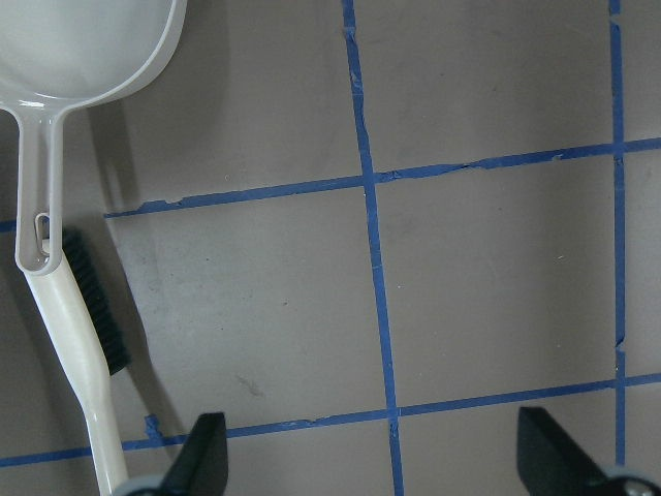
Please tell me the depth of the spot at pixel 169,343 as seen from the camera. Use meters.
0.48 m
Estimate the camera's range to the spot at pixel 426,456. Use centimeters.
51 cm
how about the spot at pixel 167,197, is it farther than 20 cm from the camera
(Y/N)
Y
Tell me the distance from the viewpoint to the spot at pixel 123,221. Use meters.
0.45 m
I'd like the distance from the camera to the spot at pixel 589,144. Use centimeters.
46 cm
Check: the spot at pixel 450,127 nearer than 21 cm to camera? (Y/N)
N
